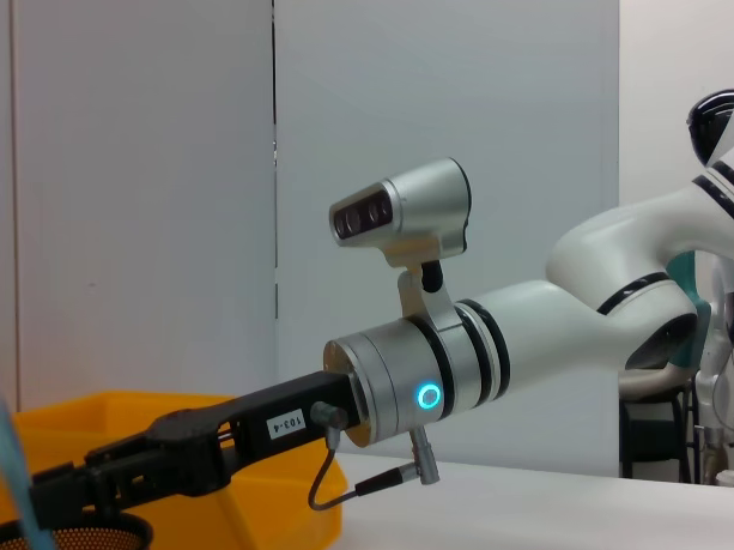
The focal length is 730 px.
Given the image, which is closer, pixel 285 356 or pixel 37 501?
pixel 37 501

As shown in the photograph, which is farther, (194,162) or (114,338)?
(194,162)

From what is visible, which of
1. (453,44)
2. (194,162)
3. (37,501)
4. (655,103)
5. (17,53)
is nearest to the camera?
(37,501)

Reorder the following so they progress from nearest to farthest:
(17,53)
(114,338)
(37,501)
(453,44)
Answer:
(37,501) < (17,53) < (114,338) < (453,44)

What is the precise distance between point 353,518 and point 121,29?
0.469m

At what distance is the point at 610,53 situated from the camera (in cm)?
78.4

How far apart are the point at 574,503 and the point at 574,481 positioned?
0.073 meters

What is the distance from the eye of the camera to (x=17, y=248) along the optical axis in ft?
1.717

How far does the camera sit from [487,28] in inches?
32.13

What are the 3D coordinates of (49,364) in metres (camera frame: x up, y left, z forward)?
(-0.068, 0.240, 0.554)

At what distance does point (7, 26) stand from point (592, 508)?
0.619 meters

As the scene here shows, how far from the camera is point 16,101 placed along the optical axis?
51.9cm

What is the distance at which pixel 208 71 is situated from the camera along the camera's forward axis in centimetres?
75.7

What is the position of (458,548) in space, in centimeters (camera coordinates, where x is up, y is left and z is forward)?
(-21.6, -7.2, 57.9)

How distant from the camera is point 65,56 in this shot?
0.565m

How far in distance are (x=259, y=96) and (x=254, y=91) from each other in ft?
0.036

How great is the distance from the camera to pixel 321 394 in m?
0.376

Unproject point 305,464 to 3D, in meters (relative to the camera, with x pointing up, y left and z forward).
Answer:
(-0.142, 0.046, 0.544)

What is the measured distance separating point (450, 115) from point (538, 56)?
0.111 meters

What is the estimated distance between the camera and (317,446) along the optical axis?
0.543 metres

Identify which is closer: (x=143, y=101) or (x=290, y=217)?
(x=143, y=101)

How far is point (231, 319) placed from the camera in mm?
807

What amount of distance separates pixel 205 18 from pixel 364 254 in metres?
0.310
